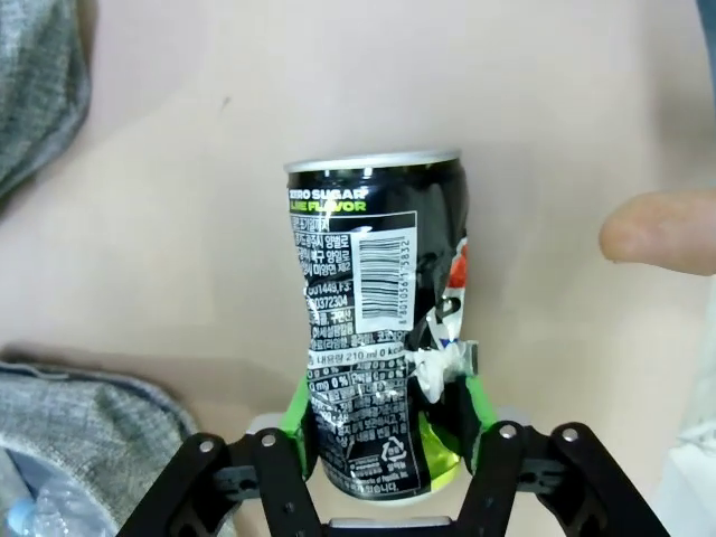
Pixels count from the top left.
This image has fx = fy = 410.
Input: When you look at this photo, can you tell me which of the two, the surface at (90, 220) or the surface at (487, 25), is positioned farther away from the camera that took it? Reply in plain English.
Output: The surface at (90, 220) is the farther one.
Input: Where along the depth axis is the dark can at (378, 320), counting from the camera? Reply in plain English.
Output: That's 10.8 cm.
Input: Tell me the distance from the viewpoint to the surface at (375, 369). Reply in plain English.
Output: It's about 11.2 cm away.
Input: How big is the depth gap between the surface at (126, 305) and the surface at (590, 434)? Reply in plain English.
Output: Depth difference is 6.5 cm.
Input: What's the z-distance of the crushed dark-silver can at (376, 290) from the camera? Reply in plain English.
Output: Around 10.4 cm.
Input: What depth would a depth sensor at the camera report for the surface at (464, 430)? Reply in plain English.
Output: Its depth is about 11.6 cm.
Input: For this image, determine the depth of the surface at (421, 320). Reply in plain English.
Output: About 11.1 cm.
